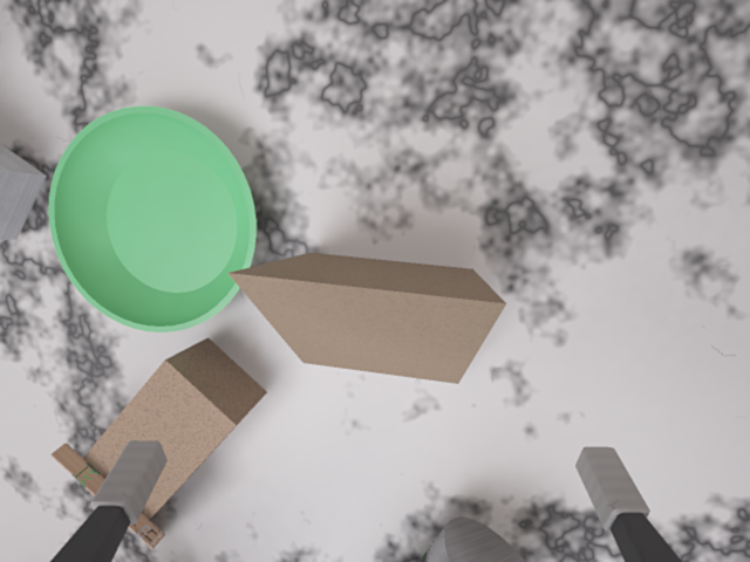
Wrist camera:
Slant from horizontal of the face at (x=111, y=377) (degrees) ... 0
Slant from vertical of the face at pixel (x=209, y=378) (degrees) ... 0
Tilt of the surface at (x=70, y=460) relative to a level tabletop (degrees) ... 51
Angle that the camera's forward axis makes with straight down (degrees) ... 11
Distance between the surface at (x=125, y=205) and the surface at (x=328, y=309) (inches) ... 6.7
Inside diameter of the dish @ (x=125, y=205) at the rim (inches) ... 4.7
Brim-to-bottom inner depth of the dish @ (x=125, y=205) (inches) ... 0.8
